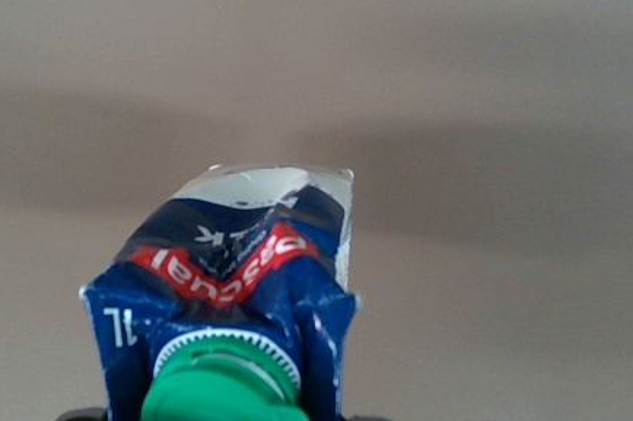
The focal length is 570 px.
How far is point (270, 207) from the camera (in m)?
0.161
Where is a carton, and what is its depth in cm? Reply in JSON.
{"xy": [232, 296], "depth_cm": 11.4}
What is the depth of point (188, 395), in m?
0.099
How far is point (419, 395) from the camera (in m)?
0.534
